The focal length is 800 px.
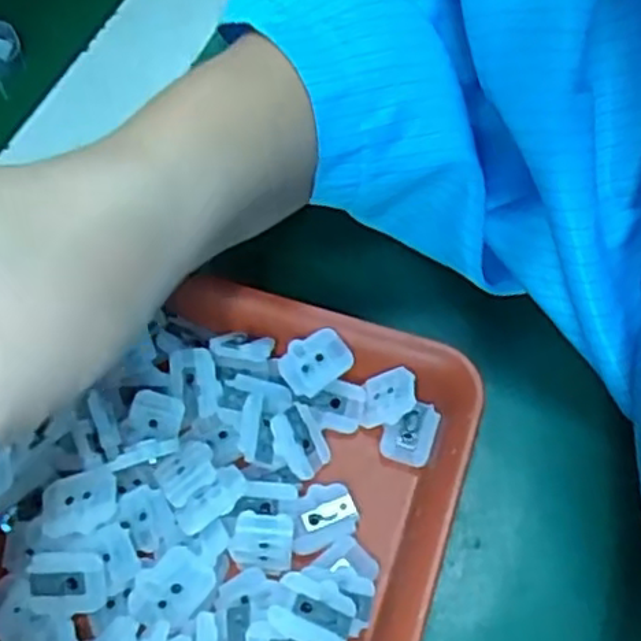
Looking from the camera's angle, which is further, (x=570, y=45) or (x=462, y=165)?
(x=462, y=165)

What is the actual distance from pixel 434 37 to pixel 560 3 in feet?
0.153

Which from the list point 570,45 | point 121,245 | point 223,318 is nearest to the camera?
point 121,245

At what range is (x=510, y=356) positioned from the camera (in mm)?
274

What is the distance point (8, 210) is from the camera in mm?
159

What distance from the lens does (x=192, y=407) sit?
249 mm

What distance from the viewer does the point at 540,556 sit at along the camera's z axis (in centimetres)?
23.9

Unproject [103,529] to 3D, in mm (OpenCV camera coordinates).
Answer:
(-59, 57, 223)

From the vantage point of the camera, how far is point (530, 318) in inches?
10.98

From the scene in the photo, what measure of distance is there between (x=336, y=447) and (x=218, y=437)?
3.7 cm

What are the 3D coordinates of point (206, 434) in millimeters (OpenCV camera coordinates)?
(-35, 35, 250)

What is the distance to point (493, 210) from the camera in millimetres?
267

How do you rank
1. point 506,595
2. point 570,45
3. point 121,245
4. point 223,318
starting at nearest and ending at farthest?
point 121,245 → point 570,45 → point 506,595 → point 223,318

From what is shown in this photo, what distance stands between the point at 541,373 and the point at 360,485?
0.075 metres

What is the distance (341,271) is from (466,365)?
6.9 centimetres

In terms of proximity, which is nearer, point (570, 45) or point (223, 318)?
point (570, 45)

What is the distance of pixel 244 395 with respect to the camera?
245mm

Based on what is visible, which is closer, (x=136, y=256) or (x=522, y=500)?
(x=136, y=256)

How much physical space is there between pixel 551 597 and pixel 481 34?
0.542 ft

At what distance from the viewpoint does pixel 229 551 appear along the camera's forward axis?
0.224m

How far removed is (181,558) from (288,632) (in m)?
0.035

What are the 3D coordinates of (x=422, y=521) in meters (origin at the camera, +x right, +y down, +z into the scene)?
(0.029, 0.057, 0.228)

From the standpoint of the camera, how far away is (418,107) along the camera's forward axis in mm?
236
